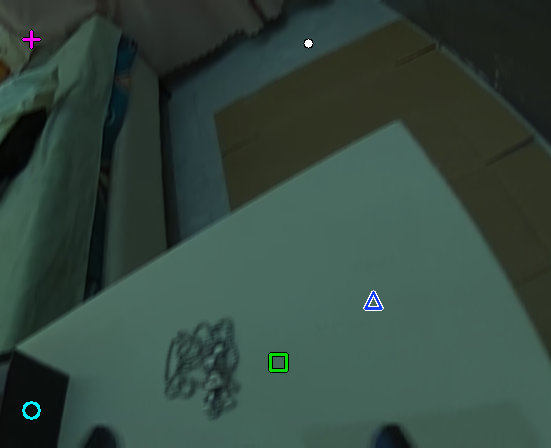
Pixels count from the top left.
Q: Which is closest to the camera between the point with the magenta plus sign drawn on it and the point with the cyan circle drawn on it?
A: the point with the cyan circle drawn on it
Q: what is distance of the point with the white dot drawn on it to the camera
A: 1383 millimetres
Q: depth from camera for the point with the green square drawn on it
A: 240 millimetres
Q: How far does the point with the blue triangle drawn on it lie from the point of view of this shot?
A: 233 millimetres
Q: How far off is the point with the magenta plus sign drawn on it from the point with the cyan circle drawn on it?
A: 1391 millimetres
